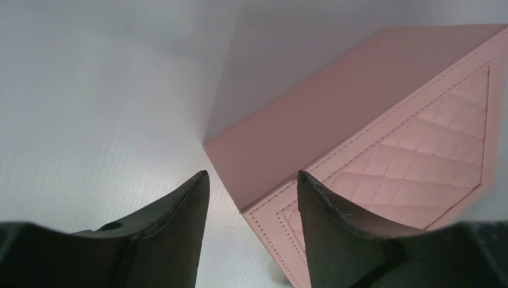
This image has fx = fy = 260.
Operator: To get my fingers lined up with the box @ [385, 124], which way and how far do I move sideways? No need to be exact.
Robot: right: 0.09 m
Operator: Robot self-check: advance 0.015 m in gripper direction; still short of the box? (Y/N)
Robot: Y
